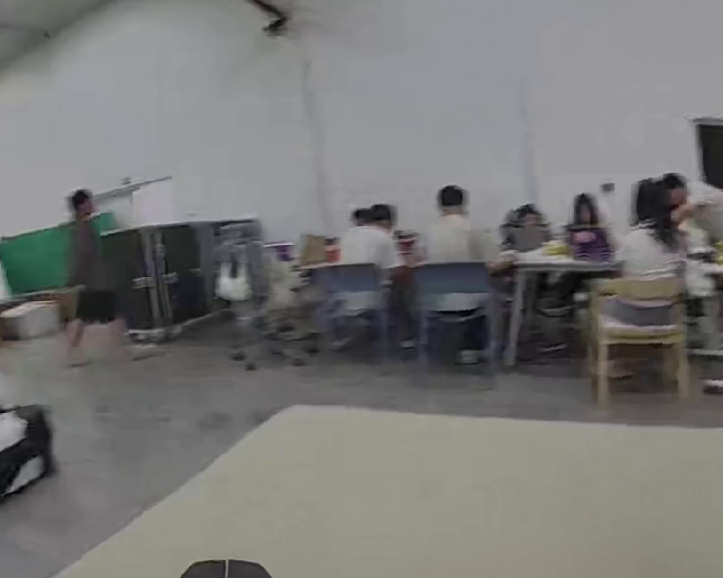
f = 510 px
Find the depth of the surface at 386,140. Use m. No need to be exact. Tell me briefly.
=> Estimated at 6.0 m.
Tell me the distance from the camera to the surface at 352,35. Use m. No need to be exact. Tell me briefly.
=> Estimated at 5.9 m.
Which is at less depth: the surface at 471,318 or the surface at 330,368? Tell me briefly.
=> The surface at 471,318 is the nearer one.
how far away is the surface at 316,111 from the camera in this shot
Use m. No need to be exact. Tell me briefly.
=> About 6.2 m.
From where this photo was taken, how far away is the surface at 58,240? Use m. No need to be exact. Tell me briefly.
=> The surface at 58,240 sits about 7.2 m away.
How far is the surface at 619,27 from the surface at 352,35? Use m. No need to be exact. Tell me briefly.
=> About 3.2 m, straight-line.
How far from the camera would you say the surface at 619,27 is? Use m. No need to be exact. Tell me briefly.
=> 5.0 m, roughly.
